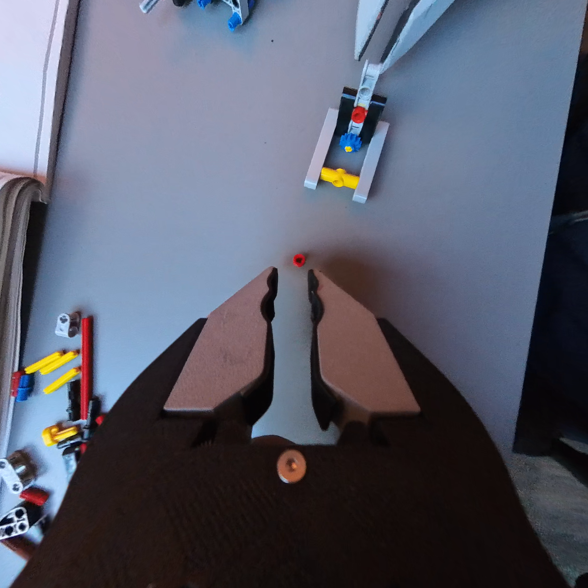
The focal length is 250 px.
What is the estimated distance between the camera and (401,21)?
0.452ft

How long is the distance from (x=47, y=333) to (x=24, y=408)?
0.049m

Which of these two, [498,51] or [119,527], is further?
[498,51]

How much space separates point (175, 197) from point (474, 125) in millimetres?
208

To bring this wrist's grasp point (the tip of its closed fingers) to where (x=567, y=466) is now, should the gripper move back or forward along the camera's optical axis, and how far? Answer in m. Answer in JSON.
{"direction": "forward", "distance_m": 0.194}

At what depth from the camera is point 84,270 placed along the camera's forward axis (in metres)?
0.162

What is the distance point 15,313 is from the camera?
6.04 inches

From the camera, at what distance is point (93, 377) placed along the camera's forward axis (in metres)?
0.160

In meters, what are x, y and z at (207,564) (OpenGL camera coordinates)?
(-0.013, -0.042, -0.039)

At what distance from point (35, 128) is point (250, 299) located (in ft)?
0.636

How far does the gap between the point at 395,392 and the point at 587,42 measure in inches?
17.79

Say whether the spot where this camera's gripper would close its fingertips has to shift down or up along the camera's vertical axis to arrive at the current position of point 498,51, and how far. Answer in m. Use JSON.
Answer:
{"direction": "up", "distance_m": 0.151}

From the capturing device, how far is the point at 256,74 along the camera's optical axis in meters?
0.168

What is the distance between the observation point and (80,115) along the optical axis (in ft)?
0.546

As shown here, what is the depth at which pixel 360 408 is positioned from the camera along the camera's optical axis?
64mm

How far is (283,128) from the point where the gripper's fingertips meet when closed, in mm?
99

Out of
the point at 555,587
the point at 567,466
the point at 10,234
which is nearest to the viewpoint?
the point at 555,587

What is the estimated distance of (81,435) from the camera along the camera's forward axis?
154 mm

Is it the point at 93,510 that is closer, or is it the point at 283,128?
the point at 93,510

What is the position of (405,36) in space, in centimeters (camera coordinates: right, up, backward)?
(6.2, 14.3, -13.7)

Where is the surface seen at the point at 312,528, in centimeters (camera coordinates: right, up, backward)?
(0.3, -4.0, -4.2)

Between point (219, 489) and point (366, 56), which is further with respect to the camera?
point (366, 56)

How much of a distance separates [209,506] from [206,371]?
0.035 metres

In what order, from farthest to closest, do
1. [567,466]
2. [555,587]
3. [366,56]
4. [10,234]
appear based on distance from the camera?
[567,466], [366,56], [10,234], [555,587]

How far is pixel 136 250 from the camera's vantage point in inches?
6.43

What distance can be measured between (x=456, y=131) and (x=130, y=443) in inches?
9.23

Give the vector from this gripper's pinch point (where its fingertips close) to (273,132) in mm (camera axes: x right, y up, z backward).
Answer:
(-14, 94, -15)
